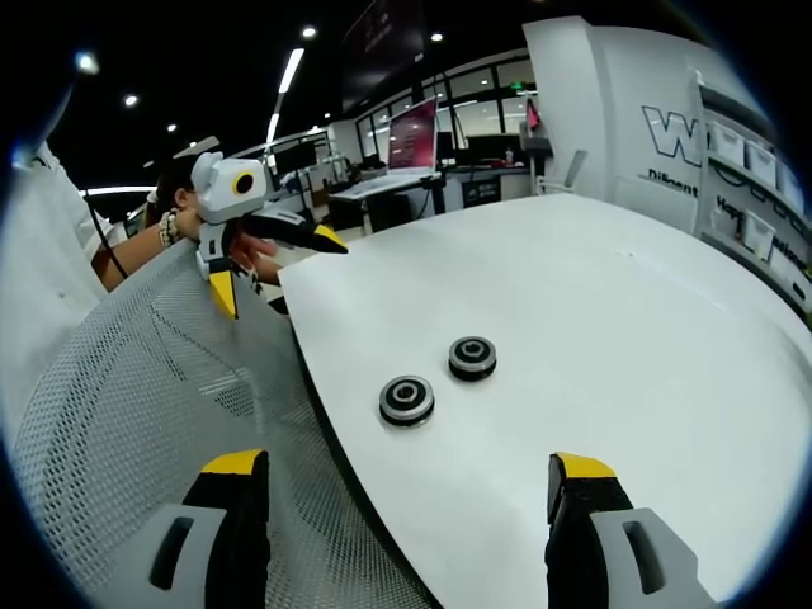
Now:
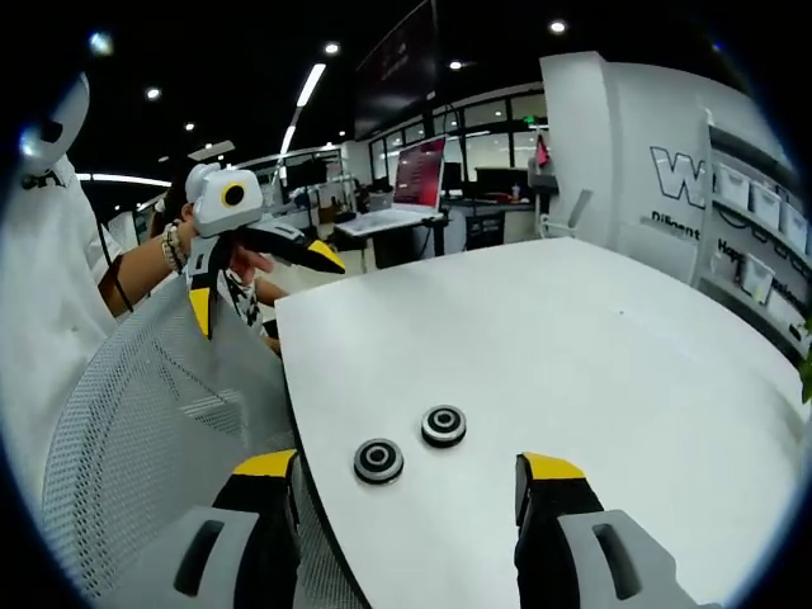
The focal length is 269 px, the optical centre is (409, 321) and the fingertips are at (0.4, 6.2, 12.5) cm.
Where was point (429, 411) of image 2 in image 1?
[456, 343]
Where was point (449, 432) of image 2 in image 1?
[479, 362]
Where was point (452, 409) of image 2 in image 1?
[480, 339]
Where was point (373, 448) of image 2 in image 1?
[400, 385]
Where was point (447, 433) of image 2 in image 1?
[476, 363]
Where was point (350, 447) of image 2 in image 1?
[374, 388]
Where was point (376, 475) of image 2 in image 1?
[405, 414]
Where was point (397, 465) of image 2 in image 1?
[428, 402]
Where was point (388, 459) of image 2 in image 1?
[418, 396]
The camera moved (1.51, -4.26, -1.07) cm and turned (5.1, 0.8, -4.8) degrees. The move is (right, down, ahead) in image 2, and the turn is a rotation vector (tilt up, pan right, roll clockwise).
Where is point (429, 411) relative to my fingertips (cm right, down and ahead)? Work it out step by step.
In image 1: (456, 343)
Lens distortion: too large to triangulate
Estimated depth ≈ 24.9 cm
Right of the camera ≈ 1.9 cm
Down from the camera ≈ 8.8 cm
From the fingertips = (right, down, depth) − fingertips = (1.9, 8.8, 24.9) − (0.4, 6.2, 12.5) = (1.5, 2.6, 12.4) cm
Between the fingers? no
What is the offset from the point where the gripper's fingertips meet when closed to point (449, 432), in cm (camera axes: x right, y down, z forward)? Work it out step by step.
In image 1: (479, 362)
Lens distortion: too large to triangulate
Estimated depth ≈ 22.7 cm
Right of the camera ≈ 3.6 cm
Down from the camera ≈ 10.0 cm
From the fingertips = (right, down, depth) − fingertips = (3.6, 10.0, 22.7) − (0.4, 6.2, 12.5) = (3.2, 3.8, 10.2) cm
Between the fingers? no
